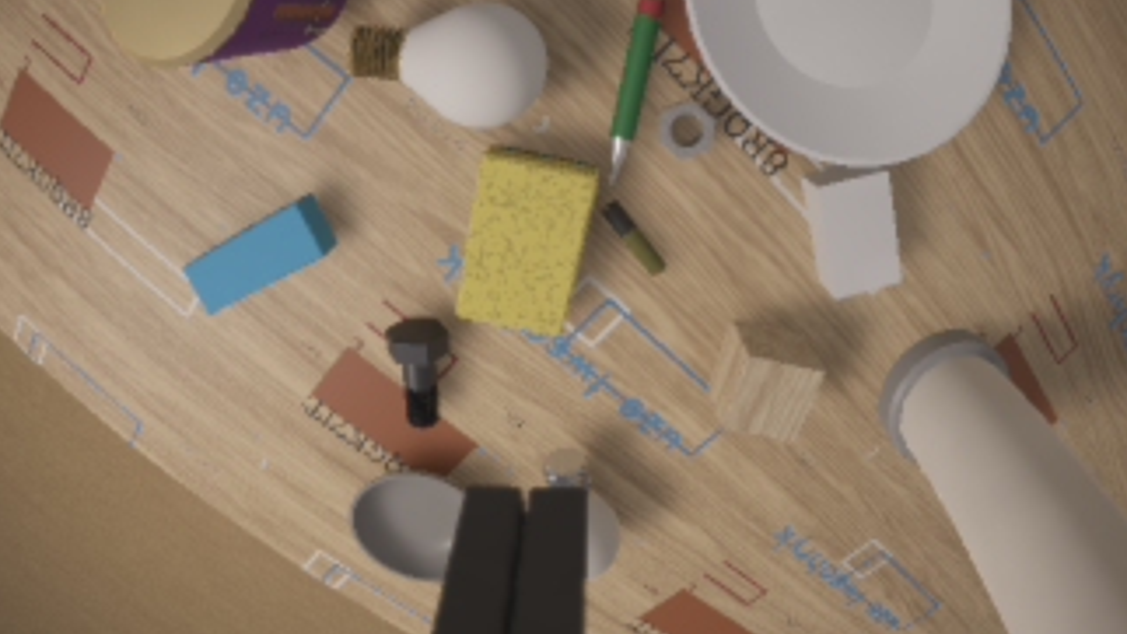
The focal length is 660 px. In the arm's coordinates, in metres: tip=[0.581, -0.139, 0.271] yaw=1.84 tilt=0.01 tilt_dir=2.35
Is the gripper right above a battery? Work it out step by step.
Battery: at (635, 239)
Going straight down, the gripper lands at: (567, 172)
Error right in the image: about 0.033 m
Error up in the image: about -0.038 m
Image right, in the arm's axes = (cos(yaw), sin(yaw)) = (cos(1.84), sin(1.84)) = (-0.266, 0.964)
Image up, in the arm's axes = (-sin(yaw), cos(yaw)) = (-0.964, -0.266)
Move = error right * image right + error up * image up = 0.033 * (-0.266, 0.964) + (-0.038) * (-0.964, -0.266) = (0.028, 0.042) m
Goal = tip + move = (0.581, -0.139) + (0.028, 0.042) = (0.609, -0.097) m
Length of the move = sqrt(0.028^2 + 0.042^2) = 0.050 m
Lined up (within 0.02 m)? 0.050 >= 0.02, so no
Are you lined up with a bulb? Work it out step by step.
Bulb: at (460, 61)
Going straight down, the gripper lands at: (567, 172)
Error right in the image: about -0.041 m
Error up in the image: about 0.055 m
Image right, in the arm's axes = (cos(yaw), sin(yaw)) = (cos(1.84), sin(1.84)) = (-0.266, 0.964)
Image up, in the arm's axes = (-sin(yaw), cos(yaw)) = (-0.964, -0.266)
Move = error right * image right + error up * image up = -0.041 * (-0.266, 0.964) + 0.055 * (-0.964, -0.266) = (-0.042, -0.054) m
Goal = tip + move = (0.581, -0.139) + (-0.042, -0.054) = (0.539, -0.193) m
Length of the move = sqrt((-0.042)^2 + (-0.054)^2) = 0.068 m
Lined up (within 0.02 m)? 0.068 >= 0.02, so no
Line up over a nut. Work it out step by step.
Nut: at (698, 141)
Going straight down, the gripper lands at: (567, 172)
Error right in the image: about 0.064 m
Error up in the image: about 0.013 m
Image right, in the arm's axes = (cos(yaw), sin(yaw)) = (cos(1.84), sin(1.84)) = (-0.266, 0.964)
Image up, in the arm's axes = (-sin(yaw), cos(yaw)) = (-0.964, -0.266)
Move = error right * image right + error up * image up = 0.064 * (-0.266, 0.964) + 0.013 * (-0.964, -0.266) = (-0.030, 0.058) m
Goal = tip + move = (0.581, -0.139) + (-0.030, 0.058) = (0.551, -0.081) m
Length of the move = sqrt((-0.030)^2 + 0.058^2) = 0.065 m
Lined up to begin with (within 0.02 m)? 0.065 >= 0.02, so no
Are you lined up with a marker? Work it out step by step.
Marker: at (635, 78)
Going straight down, the gripper lands at: (567, 172)
Error right in the image: about 0.033 m
Error up in the image: about 0.043 m
Image right, in the arm's axes = (cos(yaw), sin(yaw)) = (cos(1.84), sin(1.84)) = (-0.266, 0.964)
Image up, in the arm's axes = (-sin(yaw), cos(yaw)) = (-0.964, -0.266)
Move = error right * image right + error up * image up = 0.033 * (-0.266, 0.964) + 0.043 * (-0.964, -0.266) = (-0.050, 0.020) m
Goal = tip + move = (0.581, -0.139) + (-0.050, 0.020) = (0.531, -0.119) m
Length of the move = sqrt((-0.050)^2 + 0.020^2) = 0.054 m
Lined up (within 0.02 m)? 0.054 >= 0.02, so no
